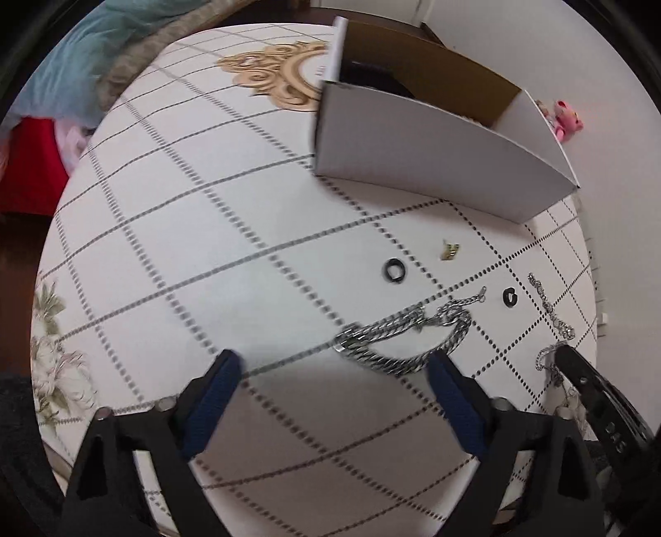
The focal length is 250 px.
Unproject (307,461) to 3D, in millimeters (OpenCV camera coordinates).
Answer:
(-13, 97, 110)

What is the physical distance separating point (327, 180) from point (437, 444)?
178 mm

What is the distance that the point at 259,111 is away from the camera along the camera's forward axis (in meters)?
0.162

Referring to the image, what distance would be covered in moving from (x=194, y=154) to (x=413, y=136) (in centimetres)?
14.4

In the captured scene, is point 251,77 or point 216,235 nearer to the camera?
point 216,235

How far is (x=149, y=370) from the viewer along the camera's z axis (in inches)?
4.28

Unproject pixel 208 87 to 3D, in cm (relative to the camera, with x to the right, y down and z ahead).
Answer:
(-11.6, -18.0, 16.5)

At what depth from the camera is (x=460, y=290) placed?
5.78 inches

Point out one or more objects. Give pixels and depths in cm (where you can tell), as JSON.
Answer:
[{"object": "open white cardboard box", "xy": [433, 157], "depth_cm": 12.2}, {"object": "round table", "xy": [206, 231], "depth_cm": 13.3}, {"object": "thick silver chain bracelet", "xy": [405, 335]}, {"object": "small gold charm", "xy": [449, 251], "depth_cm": 14.3}]

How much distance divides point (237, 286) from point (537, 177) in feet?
0.640

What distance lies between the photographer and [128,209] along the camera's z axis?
0.128m

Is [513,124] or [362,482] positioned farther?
[513,124]

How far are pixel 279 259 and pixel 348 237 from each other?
41 millimetres

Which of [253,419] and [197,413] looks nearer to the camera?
[197,413]

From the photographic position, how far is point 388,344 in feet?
0.434

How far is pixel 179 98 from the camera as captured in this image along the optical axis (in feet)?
0.518

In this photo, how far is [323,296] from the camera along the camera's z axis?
0.134m

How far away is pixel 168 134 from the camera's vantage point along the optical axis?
0.481ft
